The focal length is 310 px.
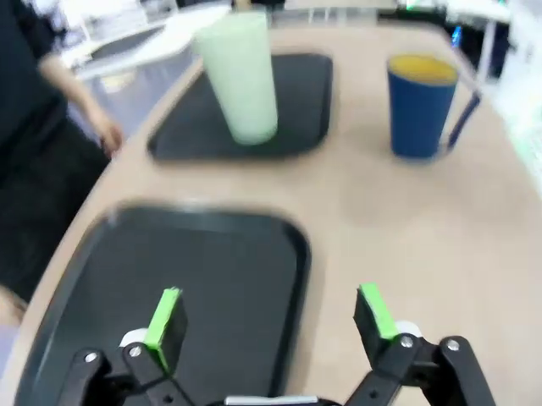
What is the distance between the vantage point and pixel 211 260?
0.947 ft

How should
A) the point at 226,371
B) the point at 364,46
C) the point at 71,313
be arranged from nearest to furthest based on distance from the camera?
the point at 226,371 < the point at 71,313 < the point at 364,46

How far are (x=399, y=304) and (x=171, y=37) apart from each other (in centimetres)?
106.0

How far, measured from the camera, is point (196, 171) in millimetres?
386

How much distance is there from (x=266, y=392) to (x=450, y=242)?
0.702ft

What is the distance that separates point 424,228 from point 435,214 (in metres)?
0.02

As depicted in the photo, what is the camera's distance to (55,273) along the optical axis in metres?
0.31

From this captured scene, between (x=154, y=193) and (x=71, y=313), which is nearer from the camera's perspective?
(x=71, y=313)

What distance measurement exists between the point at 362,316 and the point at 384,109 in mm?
369

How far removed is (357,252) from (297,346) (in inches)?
3.99

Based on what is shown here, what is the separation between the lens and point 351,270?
0.860 feet

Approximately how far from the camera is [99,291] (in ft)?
0.93

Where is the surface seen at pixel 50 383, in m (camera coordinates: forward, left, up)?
(0.218, 0.226, -0.181)

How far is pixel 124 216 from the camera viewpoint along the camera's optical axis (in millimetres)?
348

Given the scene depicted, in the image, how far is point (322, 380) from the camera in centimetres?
20.7

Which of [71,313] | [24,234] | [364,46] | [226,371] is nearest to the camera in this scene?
[226,371]

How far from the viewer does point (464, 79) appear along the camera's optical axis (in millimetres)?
458

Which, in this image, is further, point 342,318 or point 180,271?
point 180,271

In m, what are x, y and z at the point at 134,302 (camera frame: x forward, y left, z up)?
(0.271, 0.132, -0.092)

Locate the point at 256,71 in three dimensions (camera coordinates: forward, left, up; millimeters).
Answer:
(326, 16, 156)

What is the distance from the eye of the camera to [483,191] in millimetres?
289

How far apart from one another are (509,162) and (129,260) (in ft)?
1.56

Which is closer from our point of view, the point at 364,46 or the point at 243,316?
the point at 243,316
